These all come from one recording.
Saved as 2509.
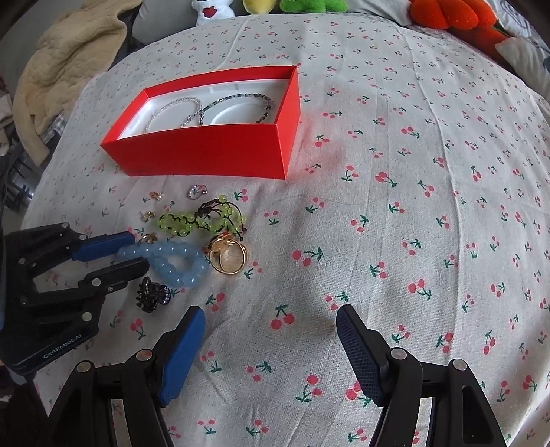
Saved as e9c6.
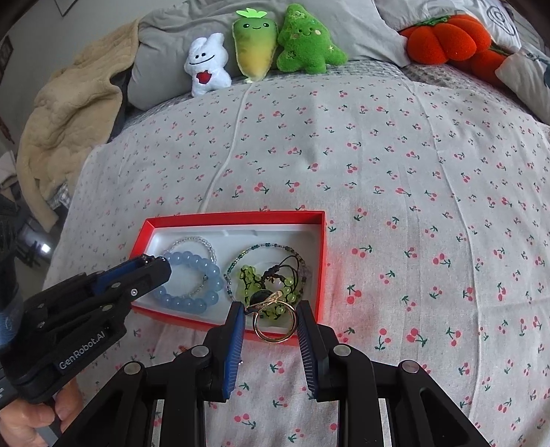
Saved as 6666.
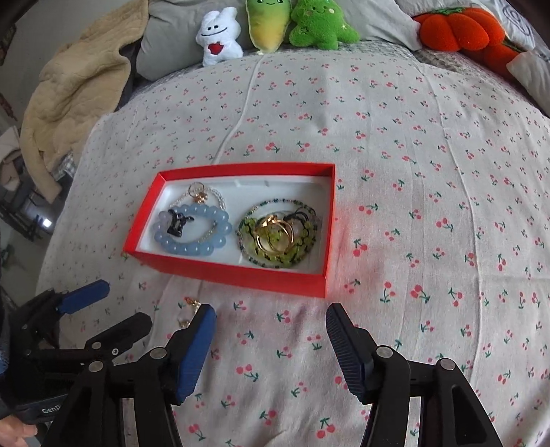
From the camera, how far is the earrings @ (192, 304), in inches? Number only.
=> 8
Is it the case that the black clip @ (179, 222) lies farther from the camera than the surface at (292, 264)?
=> yes
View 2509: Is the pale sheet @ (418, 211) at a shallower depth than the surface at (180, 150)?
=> yes
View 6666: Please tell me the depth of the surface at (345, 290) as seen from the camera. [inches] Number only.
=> 7
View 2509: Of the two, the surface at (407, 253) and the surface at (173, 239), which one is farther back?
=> surface at (173, 239)
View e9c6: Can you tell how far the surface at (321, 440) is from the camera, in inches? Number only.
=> 4
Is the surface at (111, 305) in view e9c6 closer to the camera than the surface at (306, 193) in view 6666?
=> yes
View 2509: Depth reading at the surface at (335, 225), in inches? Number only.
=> 6
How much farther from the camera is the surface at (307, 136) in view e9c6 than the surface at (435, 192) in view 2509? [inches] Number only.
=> 5
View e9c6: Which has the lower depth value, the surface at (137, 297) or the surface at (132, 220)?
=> surface at (137, 297)
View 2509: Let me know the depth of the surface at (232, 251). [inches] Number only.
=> 6
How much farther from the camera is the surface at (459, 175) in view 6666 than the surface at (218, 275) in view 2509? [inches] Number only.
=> 2
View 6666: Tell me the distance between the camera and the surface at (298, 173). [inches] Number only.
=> 7
